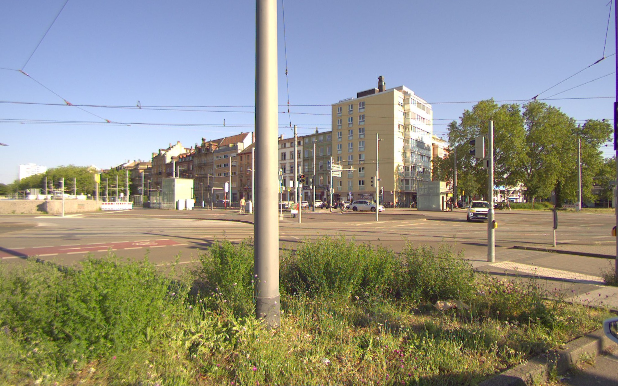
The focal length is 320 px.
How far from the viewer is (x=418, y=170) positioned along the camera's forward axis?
69.5m

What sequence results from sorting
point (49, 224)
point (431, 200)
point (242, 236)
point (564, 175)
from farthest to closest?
point (564, 175), point (431, 200), point (49, 224), point (242, 236)

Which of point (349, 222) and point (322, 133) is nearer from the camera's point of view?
point (349, 222)

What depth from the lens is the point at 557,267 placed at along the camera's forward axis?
6992 millimetres

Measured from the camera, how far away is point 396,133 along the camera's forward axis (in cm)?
6430

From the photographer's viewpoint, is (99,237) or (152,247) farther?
(99,237)

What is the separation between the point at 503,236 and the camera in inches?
497

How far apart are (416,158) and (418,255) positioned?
63951mm

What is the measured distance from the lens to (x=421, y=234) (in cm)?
1299

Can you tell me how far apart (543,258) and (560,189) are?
7352cm

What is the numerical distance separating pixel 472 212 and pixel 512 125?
39156 mm

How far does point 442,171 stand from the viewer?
59.5 meters

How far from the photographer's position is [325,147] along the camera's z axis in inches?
2933

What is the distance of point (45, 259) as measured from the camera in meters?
7.69

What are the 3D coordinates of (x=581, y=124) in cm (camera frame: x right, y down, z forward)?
(5462, -1380, 6403)

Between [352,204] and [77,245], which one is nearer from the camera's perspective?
[77,245]

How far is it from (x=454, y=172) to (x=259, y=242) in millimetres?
54358

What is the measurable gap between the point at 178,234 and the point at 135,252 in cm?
429

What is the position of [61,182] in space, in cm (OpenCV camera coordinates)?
(-2316, -110, 2943)

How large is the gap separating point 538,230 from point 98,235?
19.6 meters

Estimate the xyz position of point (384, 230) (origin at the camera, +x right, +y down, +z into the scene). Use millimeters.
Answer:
(3454, 1586, 14884)

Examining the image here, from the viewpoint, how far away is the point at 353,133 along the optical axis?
69039mm

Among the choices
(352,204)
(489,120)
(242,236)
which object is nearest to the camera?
(242,236)
